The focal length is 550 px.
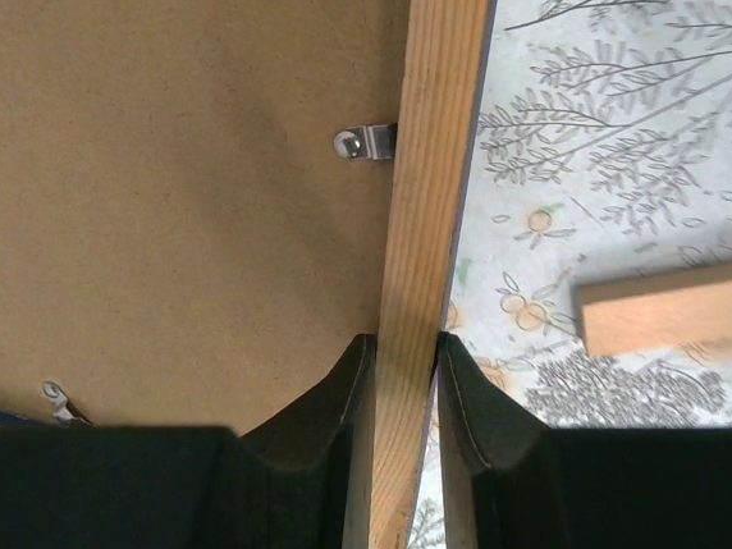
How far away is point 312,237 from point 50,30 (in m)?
0.100

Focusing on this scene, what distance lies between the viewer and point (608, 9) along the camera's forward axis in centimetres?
16.8

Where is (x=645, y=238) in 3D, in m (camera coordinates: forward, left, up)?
(0.199, -0.106, 0.014)

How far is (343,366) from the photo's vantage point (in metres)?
0.115

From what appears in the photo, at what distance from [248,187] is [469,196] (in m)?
0.080

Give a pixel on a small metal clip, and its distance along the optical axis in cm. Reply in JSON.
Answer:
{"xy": [366, 141], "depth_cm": 15.4}

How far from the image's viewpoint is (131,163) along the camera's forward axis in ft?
0.608

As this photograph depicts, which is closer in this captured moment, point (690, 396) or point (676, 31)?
point (676, 31)

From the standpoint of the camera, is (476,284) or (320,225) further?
(476,284)

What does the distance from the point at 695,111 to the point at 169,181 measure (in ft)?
0.583

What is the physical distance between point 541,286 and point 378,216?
0.280 ft

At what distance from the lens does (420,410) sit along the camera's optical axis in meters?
0.145

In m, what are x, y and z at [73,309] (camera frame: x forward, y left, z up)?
(0.220, 0.111, -0.013)

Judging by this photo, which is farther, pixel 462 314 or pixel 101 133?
pixel 462 314

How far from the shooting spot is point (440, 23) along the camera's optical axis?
10.6cm

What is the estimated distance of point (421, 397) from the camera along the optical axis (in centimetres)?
14.4

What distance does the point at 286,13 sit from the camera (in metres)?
0.148

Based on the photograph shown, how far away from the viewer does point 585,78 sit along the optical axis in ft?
0.586
